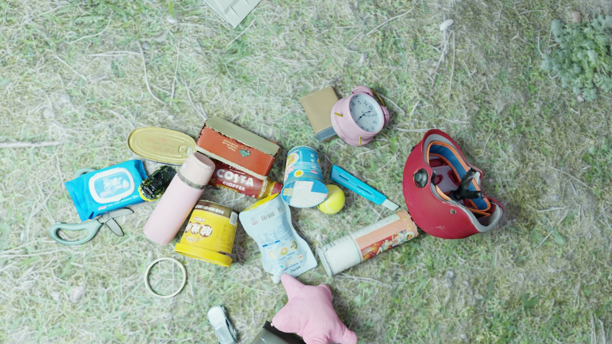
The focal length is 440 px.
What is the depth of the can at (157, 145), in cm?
95.3
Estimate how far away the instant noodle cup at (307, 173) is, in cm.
94.4
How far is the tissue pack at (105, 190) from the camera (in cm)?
91.6
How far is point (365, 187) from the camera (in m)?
0.996
